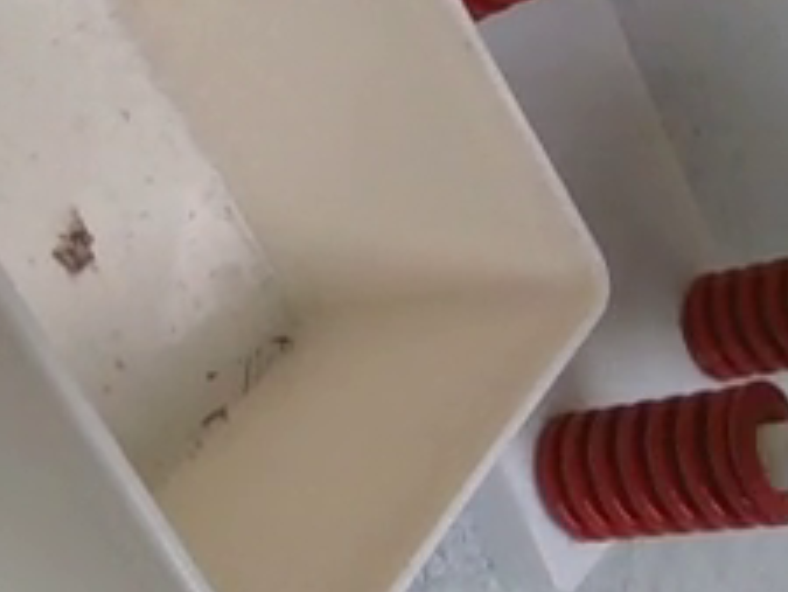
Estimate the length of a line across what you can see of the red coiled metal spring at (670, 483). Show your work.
Actual size ≈ 2.9 cm
Endpoints: (662, 399), (675, 535)
Size in the image = sqrt((675 - 662)^2 + (535 - 399)^2) = 137 px
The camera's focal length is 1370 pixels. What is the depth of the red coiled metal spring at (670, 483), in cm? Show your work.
Depth = focal length * actual size / size in the image = 1370 * 2.9 / 137 = 29.0 cm
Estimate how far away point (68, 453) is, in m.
0.168
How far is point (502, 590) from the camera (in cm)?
31.3
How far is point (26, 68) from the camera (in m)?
0.257
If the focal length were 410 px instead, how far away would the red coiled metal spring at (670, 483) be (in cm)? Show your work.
Depth = focal length * actual size / size in the image = 410 * 2.9 / 137 = 8.7 cm
